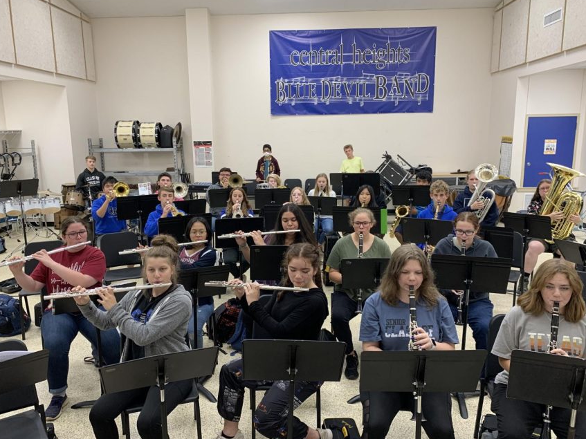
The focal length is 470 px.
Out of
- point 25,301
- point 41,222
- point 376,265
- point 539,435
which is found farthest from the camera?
point 41,222

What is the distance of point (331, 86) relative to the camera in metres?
11.6

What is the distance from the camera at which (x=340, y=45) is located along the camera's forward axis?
11.4 metres

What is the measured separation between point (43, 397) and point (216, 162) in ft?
27.0

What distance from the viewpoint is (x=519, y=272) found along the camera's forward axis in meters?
5.35

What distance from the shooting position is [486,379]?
10.5 ft

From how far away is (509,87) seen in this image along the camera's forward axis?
10391mm

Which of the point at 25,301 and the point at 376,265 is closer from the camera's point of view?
the point at 376,265

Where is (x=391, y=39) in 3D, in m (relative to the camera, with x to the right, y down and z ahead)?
(2.35, -4.31, 11.30)

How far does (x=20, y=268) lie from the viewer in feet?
12.1

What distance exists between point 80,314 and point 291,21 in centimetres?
942

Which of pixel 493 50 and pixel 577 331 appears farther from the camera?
pixel 493 50

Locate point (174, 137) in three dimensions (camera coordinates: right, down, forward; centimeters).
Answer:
(-286, -197, 1126)

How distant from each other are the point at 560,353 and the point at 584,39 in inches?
275

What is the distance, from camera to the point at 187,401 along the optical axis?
2.99 meters

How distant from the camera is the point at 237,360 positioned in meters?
3.26

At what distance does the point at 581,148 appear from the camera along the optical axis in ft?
33.2

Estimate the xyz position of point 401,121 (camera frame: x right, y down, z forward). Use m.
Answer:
(2.68, -2.42, 11.63)

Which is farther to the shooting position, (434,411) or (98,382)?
(98,382)

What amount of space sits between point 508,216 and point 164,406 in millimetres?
4542

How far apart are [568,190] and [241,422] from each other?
15.9ft

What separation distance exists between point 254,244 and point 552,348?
3.25 m

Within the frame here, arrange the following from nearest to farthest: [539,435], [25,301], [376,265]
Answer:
[539,435] < [376,265] < [25,301]
